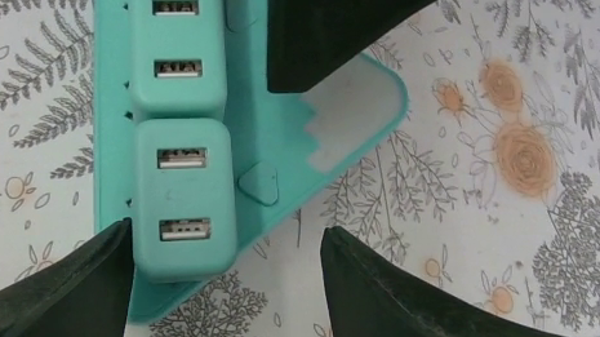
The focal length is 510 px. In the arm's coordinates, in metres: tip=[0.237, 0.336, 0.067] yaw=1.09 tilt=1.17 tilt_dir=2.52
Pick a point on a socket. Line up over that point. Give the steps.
Socket: pixel (185, 196)
Spot straight below the gripper: (183, 257)
Offset right in the picture ~ -0.018 m
Offset up in the picture ~ 0.006 m
Picture right, in the arm's axes = (cos(yaw), sin(yaw)) = (cos(1.09), sin(1.09)) = (0.462, 0.887)
Picture up, in the arm's axes = (-sin(yaw), cos(yaw)) = (-0.887, 0.462)
Move = offset right * picture right + offset up * picture up = -0.018 * (0.462, 0.887) + 0.006 * (-0.887, 0.462) = (-0.014, -0.013) m
New position = tip + move = (0.237, 0.336) + (-0.014, -0.013) = (0.223, 0.323) m
Length of the move = sqrt((-0.014)**2 + (-0.013)**2) = 0.019 m
Lined up already (within 0.02 m)? 0.019 < 0.02, so yes
